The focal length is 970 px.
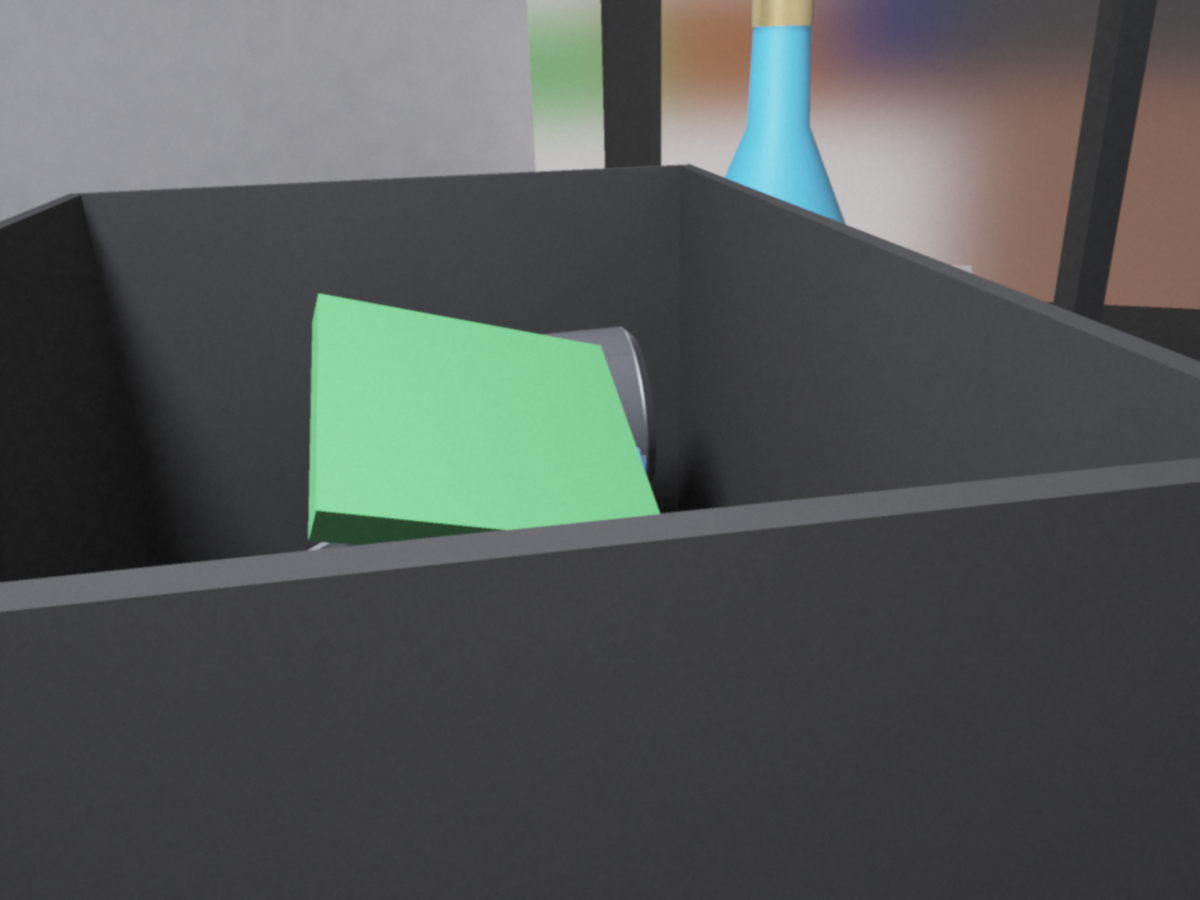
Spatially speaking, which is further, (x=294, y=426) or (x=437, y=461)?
(x=294, y=426)

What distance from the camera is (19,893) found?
12.0 cm

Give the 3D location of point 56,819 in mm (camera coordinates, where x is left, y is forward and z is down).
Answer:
(66, 117, 45)

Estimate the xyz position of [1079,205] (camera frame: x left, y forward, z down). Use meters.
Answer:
(-0.753, 1.518, -0.384)

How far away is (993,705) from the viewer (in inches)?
5.40

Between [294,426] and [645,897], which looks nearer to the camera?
[645,897]

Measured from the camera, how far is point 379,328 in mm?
275

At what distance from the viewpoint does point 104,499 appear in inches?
17.39

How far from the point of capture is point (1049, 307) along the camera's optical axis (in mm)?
214

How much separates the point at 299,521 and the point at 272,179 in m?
3.326

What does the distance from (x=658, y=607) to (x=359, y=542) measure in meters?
0.120

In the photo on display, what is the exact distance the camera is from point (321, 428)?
0.234 m

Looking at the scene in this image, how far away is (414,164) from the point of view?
13.969 feet

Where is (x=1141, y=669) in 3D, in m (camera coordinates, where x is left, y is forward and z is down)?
(-0.078, 0.140, 0.032)

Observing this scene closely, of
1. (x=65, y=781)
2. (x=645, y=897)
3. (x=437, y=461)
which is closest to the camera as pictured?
(x=65, y=781)

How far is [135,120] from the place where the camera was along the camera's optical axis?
297.8 centimetres

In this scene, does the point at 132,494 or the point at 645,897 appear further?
the point at 132,494

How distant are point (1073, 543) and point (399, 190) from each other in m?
0.404

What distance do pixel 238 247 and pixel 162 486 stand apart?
0.441ft

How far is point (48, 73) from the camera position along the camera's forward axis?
2.710 m

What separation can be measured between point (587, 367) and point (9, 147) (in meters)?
2.952

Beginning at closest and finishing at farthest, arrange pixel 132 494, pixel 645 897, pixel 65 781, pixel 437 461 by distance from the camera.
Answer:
pixel 65 781
pixel 645 897
pixel 437 461
pixel 132 494

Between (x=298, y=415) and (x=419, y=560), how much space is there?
415 mm
